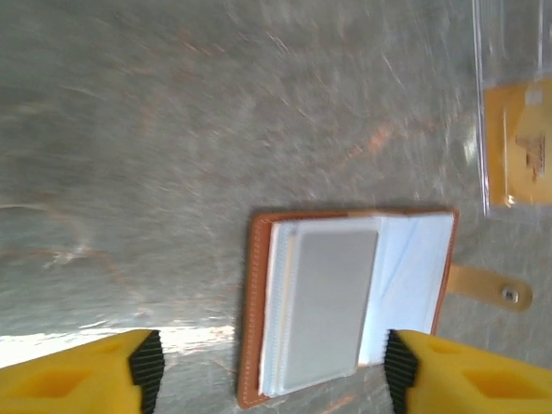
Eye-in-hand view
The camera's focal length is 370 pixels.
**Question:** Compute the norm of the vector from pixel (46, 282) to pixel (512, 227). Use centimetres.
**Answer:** Straight line: 33.0 centimetres.

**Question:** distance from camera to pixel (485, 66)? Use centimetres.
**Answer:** It's about 23.8 centimetres away.

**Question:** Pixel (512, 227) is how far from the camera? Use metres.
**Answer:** 0.305 metres or so.

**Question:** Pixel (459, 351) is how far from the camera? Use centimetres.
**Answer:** Looks like 7.6 centimetres.

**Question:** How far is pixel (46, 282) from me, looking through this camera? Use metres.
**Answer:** Depth: 0.134 metres.

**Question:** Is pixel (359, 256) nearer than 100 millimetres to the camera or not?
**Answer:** No.

